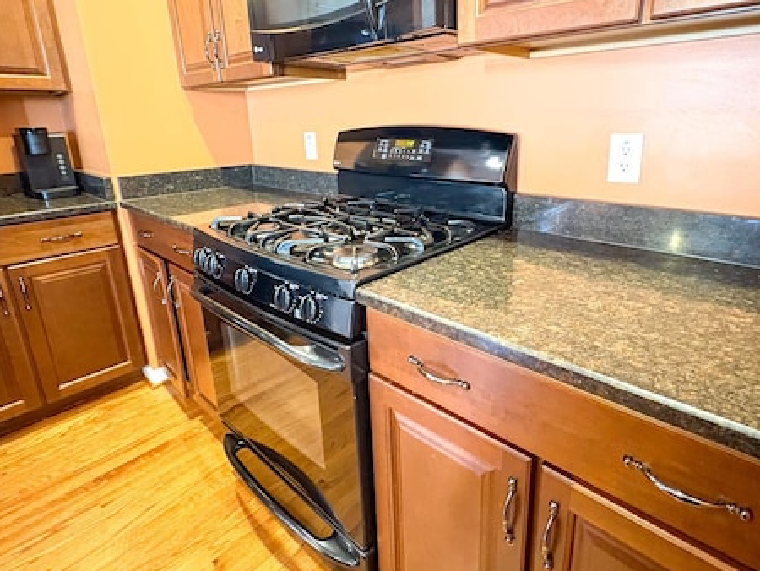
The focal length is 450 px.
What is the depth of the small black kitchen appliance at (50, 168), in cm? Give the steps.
Opposite edges: (39, 127), (53, 199)
Real size ≈ 32.3 cm
Size in pixels = √((53 - 39)² + (199 - 127)²) = 73 px
Depth = focal length · real size / size in pixels = 450 · 32.3 / 73 = 199.1 cm
